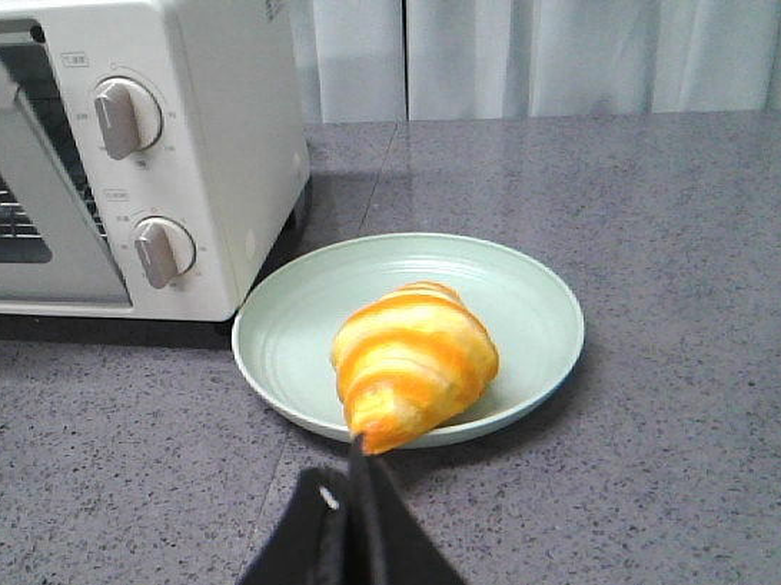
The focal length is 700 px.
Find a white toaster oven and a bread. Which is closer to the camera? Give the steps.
White toaster oven: at (93, 158), depth ≈ 36.4 cm
Bread: at (414, 356), depth ≈ 31.7 cm
Compare the depths: 31.7 < 36.4
Closer: bread
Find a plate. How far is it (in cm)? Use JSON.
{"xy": [289, 321], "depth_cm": 43.6}
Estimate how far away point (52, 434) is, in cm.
38.7
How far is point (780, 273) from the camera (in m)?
0.443
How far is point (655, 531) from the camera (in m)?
0.299
